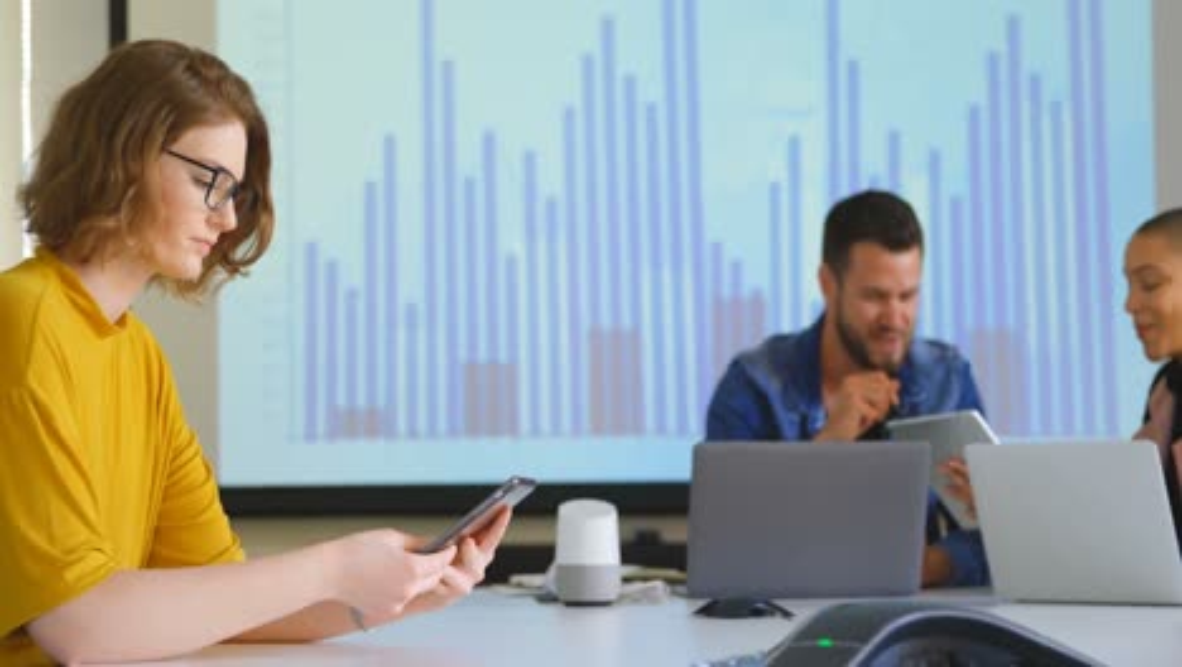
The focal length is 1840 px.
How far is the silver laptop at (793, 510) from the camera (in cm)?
289.3
